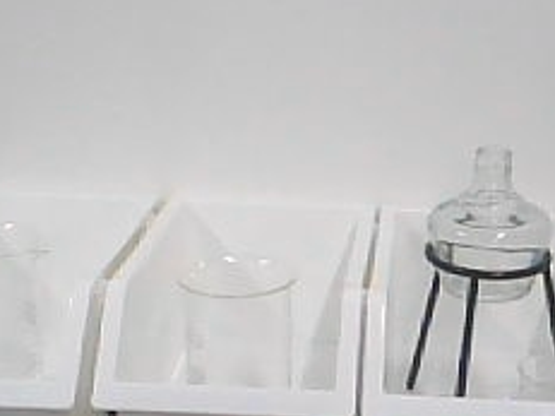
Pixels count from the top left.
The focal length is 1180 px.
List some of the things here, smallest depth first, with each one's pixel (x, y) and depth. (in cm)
- clear glass cylinder: [488, 227]; 71.8 cm
- clear glass beaker: [265, 330]; 74.7 cm

